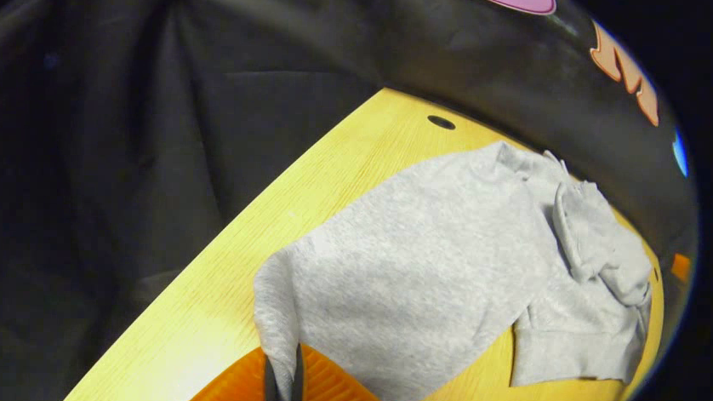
the wooden table near [186, 323] depth estimate: 0.119 m.
depth to the point at [188, 201]: 0.537 m.
the point at [352, 306] or the point at [317, 168] nearer camera: The point at [352, 306].
range to the point at [346, 40]: 0.460 m.
